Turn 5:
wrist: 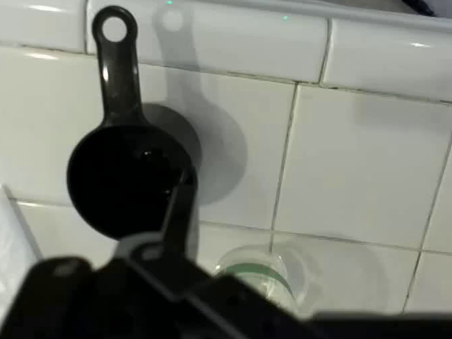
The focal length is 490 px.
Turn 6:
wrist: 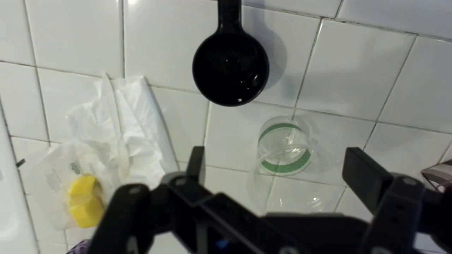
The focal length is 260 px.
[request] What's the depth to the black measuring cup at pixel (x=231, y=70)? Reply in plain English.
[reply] It's roughly 31.6 centimeters from the lens.
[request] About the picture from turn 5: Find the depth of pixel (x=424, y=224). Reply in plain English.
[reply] Estimated at 35.7 centimeters.
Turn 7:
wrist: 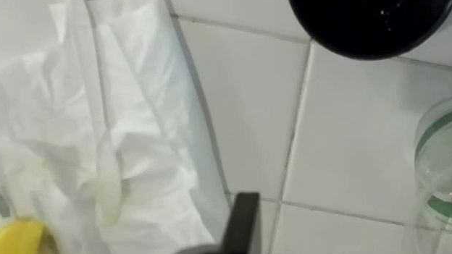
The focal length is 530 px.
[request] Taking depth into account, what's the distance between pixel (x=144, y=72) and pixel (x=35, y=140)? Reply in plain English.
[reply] I get 9.3 centimeters.
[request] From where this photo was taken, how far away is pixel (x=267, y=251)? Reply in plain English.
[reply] About 37.4 centimeters from the camera.
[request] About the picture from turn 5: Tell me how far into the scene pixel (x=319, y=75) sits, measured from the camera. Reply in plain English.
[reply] 32.2 centimeters from the camera.
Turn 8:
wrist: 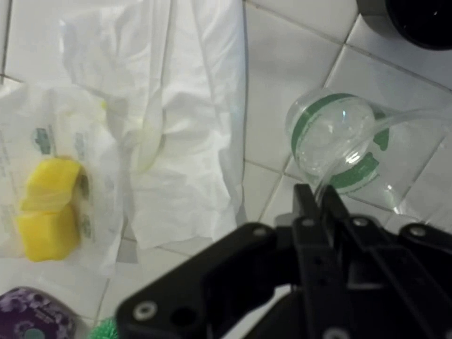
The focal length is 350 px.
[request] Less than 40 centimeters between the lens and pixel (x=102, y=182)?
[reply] Yep.
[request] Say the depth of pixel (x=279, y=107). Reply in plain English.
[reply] About 26.9 centimeters from the camera.
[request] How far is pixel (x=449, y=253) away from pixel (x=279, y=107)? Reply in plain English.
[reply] Around 18.4 centimeters.
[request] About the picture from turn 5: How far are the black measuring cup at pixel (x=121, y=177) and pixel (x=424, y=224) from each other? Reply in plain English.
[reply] Around 22.0 centimeters.
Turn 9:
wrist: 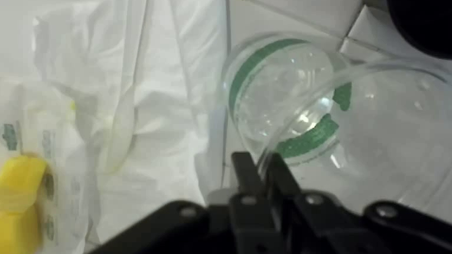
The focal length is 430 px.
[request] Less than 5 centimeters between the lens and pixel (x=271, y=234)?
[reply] Nope.
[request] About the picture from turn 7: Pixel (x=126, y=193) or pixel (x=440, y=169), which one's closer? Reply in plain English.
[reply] Pixel (x=440, y=169) is the nearer one.
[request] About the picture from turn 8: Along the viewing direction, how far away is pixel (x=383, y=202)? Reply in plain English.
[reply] Roughly 30.2 centimeters from the viewpoint.
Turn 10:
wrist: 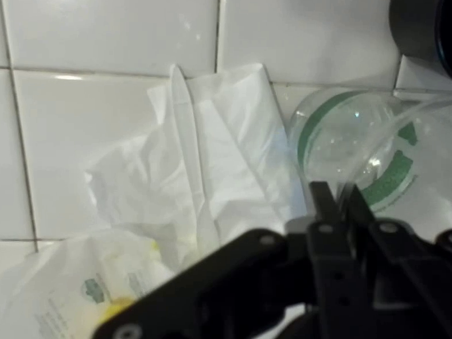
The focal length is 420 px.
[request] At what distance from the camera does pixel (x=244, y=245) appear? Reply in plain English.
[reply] Around 11.7 centimeters.
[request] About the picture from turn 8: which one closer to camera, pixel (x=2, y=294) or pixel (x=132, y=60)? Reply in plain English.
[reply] Closer: pixel (x=132, y=60)
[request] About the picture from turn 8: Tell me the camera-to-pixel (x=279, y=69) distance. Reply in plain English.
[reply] 25.6 centimeters.
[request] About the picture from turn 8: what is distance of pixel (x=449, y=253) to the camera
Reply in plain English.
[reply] It's 10.3 centimeters away.
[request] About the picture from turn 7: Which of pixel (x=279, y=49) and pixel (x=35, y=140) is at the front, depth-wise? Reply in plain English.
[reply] Pixel (x=279, y=49) is nearer the lens.
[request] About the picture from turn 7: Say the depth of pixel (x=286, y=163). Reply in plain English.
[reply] The depth is 34.3 centimeters.
